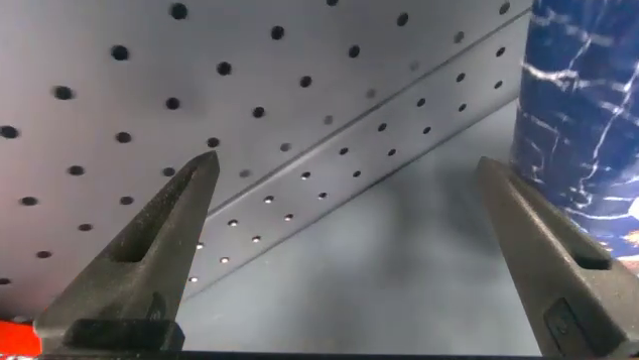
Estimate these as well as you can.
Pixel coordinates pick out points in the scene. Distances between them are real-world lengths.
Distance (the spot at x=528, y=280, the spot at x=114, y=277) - 10.6 centimetres
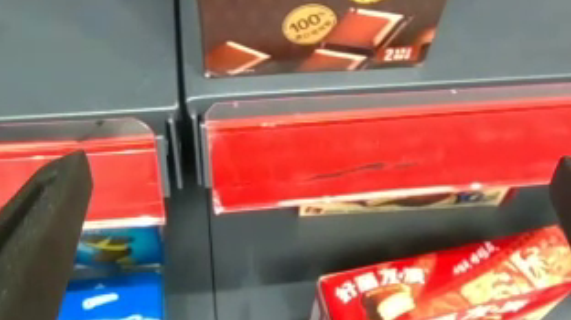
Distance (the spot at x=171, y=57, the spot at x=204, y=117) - 3.2 centimetres
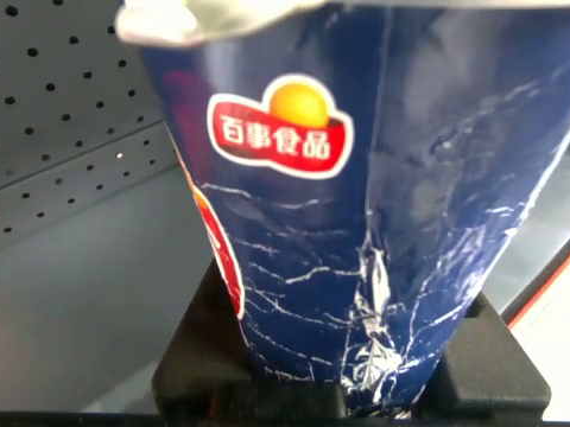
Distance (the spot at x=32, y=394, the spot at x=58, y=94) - 19.7 centimetres
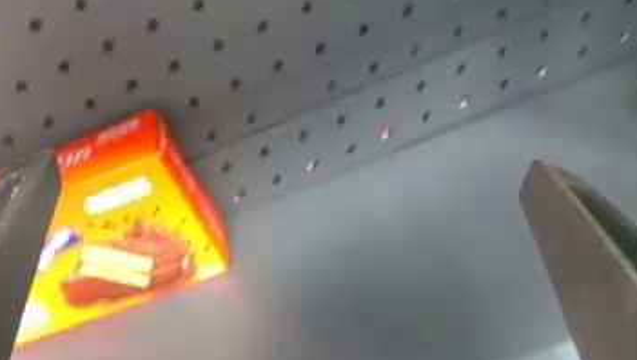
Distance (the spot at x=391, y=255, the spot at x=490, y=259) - 5.2 centimetres
